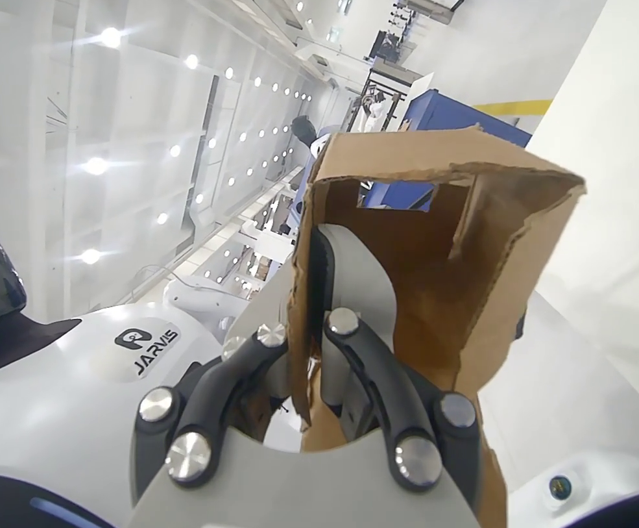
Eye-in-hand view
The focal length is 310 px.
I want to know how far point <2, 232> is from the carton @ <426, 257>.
476.9 cm.
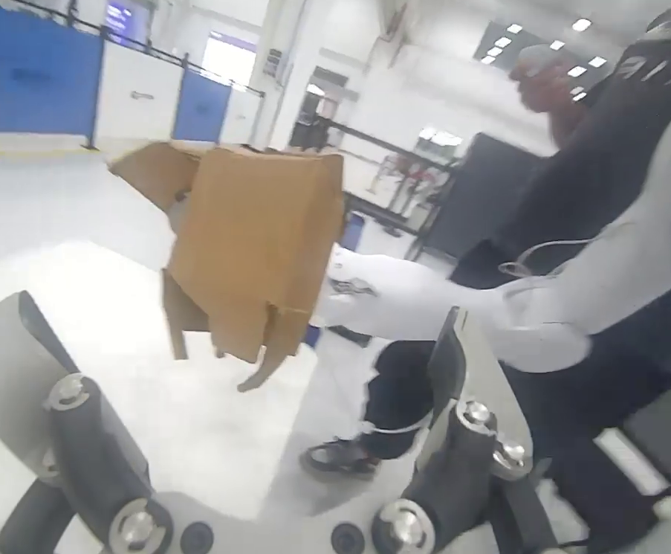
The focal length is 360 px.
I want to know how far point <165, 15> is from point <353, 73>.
343.9 cm.
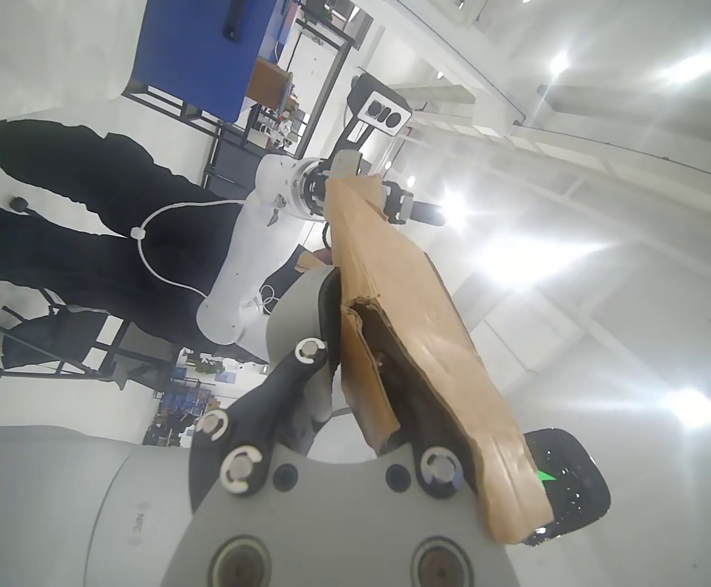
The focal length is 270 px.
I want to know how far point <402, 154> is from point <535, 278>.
447.8 cm.
